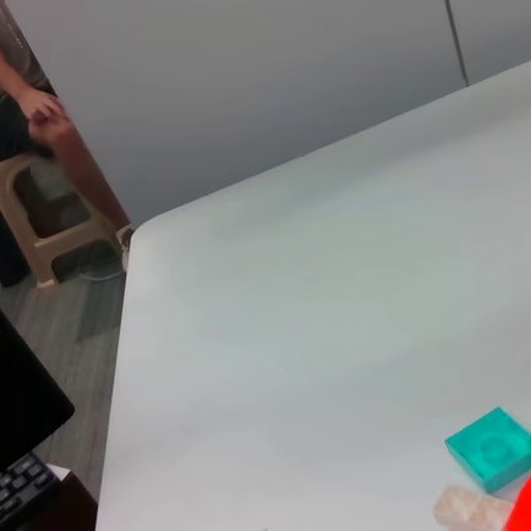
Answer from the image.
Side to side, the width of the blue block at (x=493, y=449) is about 3.3 centimeters.
